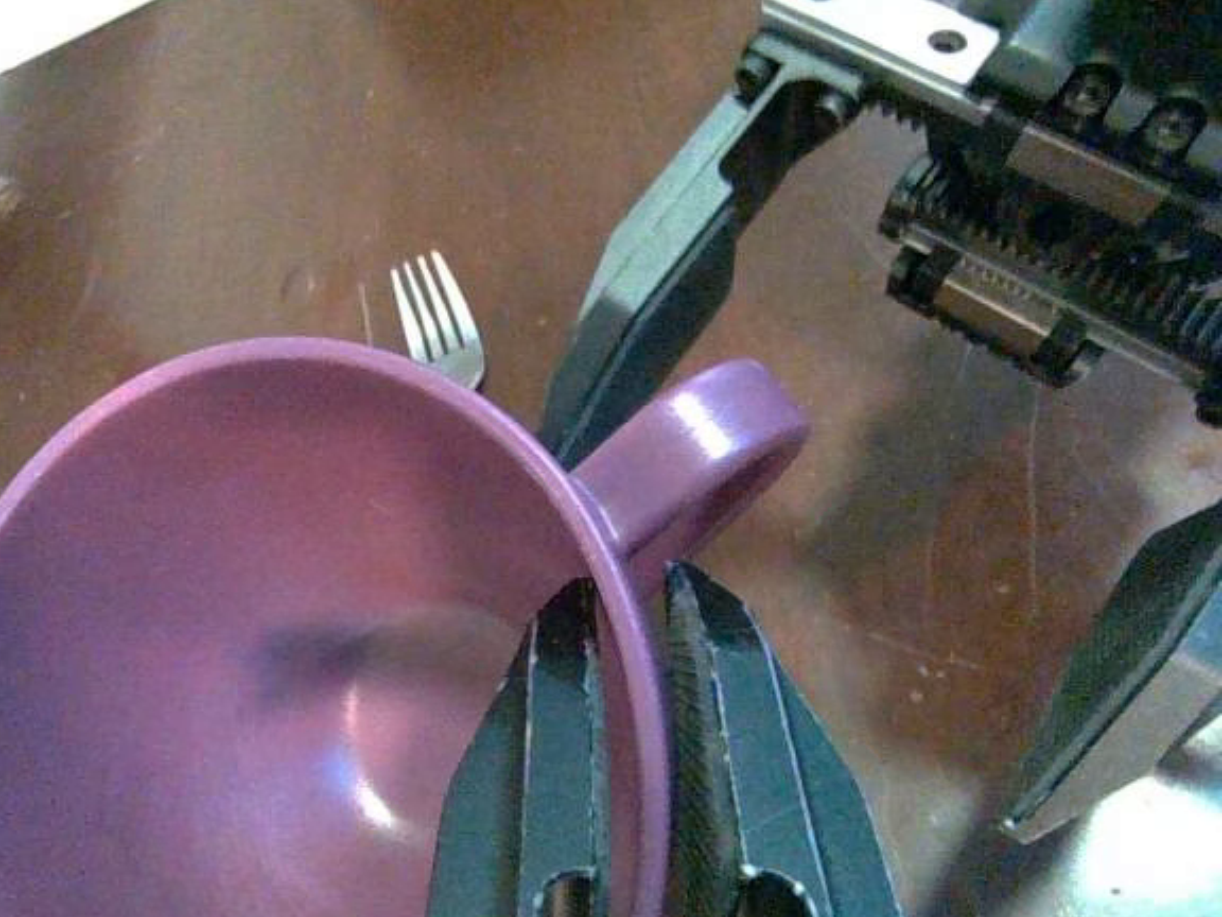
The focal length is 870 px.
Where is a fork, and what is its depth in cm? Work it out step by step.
Pixel: (438, 325)
Edge pixels: (406, 335), (470, 313)
Span in pixels = √((470 - 406)² + (335 - 313)²) = 68 px
Physical span ≈ 2.5 cm
Distance from the camera = focal length × physical span / span in pixels = 870 × 2.5 / 68 = 32.0 cm
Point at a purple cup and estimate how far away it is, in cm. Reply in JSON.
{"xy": [230, 627], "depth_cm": 14.1}
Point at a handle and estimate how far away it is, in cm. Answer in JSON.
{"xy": [709, 442], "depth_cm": 9.7}
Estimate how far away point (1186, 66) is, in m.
0.103
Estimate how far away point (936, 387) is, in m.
0.232
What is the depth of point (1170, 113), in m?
0.104
